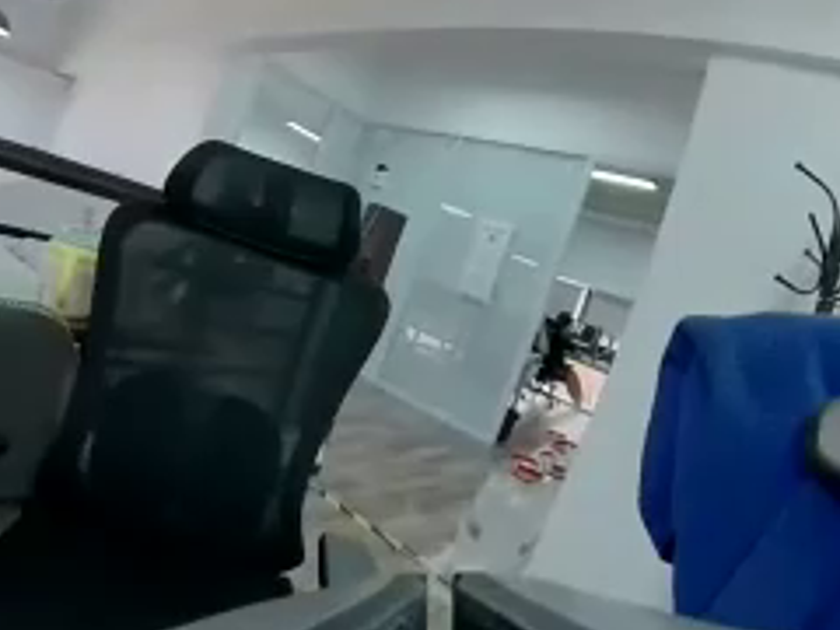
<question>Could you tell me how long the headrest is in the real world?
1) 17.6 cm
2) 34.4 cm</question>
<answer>2</answer>
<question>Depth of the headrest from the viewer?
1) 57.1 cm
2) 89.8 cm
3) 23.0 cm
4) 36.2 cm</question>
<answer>2</answer>
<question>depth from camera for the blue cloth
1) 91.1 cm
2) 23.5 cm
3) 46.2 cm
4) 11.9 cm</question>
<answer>4</answer>
